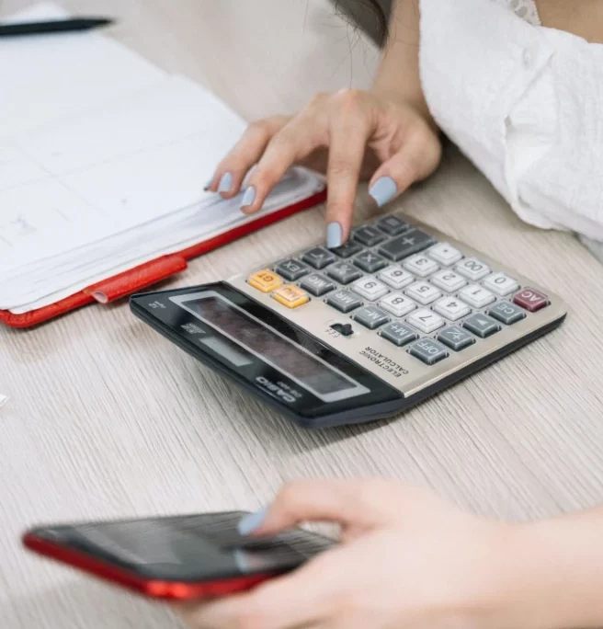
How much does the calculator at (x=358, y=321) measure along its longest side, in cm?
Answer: 22.6 cm
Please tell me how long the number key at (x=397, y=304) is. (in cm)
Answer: 1.9 cm
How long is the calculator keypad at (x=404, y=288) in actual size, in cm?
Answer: 16.3 cm
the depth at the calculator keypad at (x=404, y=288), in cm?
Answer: 68.5 cm
